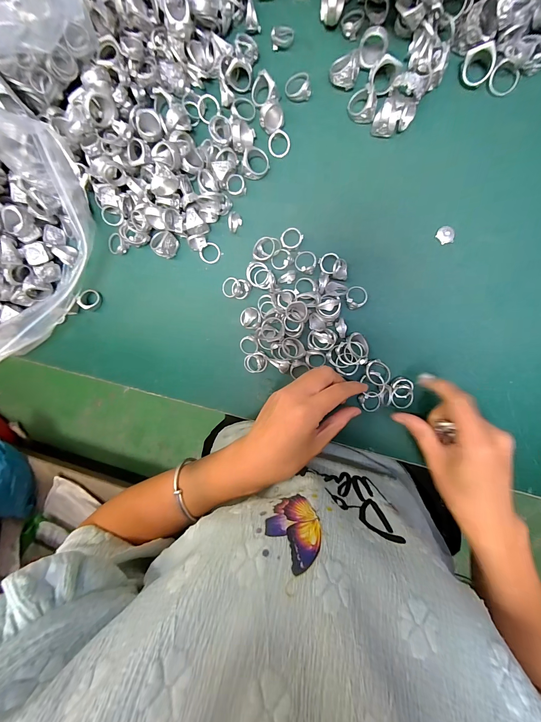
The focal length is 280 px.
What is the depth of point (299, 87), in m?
0.270
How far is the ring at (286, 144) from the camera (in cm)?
28.4
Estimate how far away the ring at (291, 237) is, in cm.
29.1
